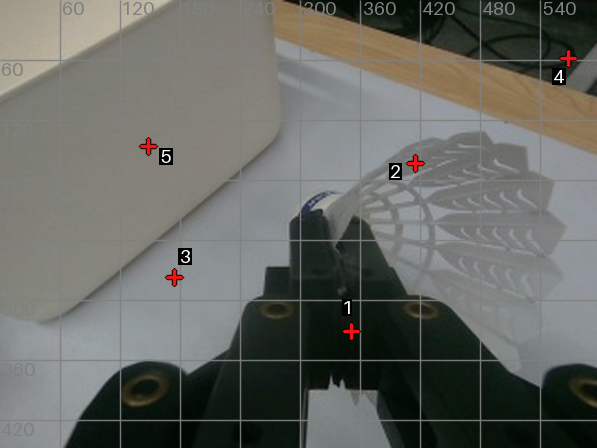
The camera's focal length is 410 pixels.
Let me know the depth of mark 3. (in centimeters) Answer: 27.1 cm.
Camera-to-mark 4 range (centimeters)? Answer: 133.8 cm.
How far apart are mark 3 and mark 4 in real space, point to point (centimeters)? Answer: 154.4 cm.
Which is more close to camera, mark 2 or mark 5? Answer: Mark 2.
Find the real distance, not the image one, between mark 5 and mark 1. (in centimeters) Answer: 18.7 cm.
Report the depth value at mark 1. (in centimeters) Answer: 7.9 cm.
